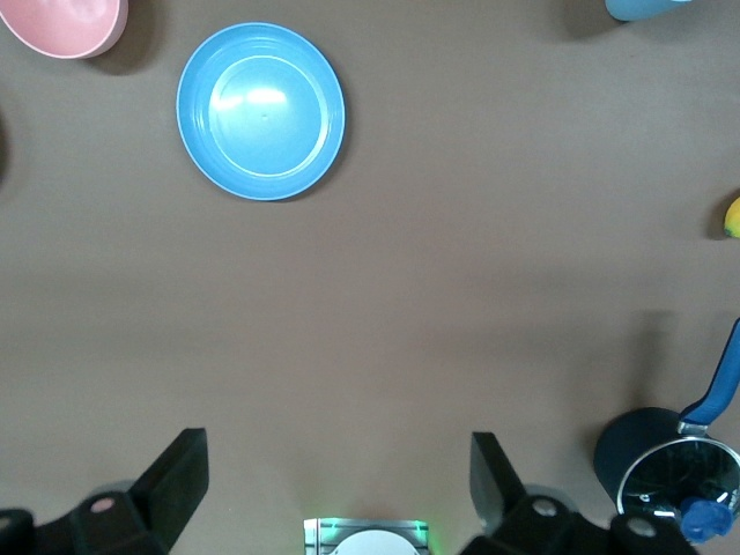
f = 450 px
- Please work out how wide the blue plate at (260, 103) is. (Unit: mm)
= 199
